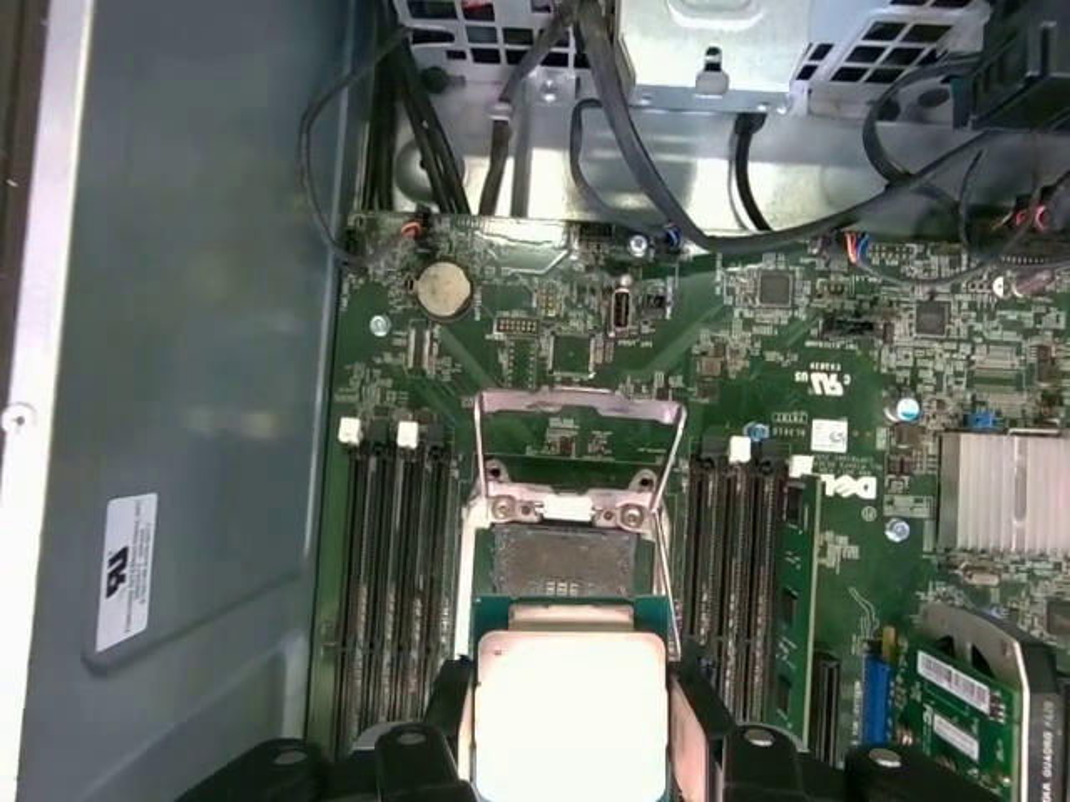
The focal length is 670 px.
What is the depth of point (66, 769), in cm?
12.2
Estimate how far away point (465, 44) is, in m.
0.248
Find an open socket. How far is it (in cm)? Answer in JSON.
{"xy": [559, 568], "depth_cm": 23.9}
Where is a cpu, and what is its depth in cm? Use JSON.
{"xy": [569, 715], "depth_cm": 14.2}
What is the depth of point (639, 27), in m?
0.170
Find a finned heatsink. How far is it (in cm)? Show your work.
Position in the image: (1003, 493)
Edge pixels: (1003, 551), (1006, 434)
Apparent span = sqrt((1006 - 1003)**2 + (551 - 434)**2) = 117 px
Physical span ~ 4.1 cm
Distance from the camera = focal length * physical span / apparent span = 670 * 4.1 / 117 = 23.5 cm
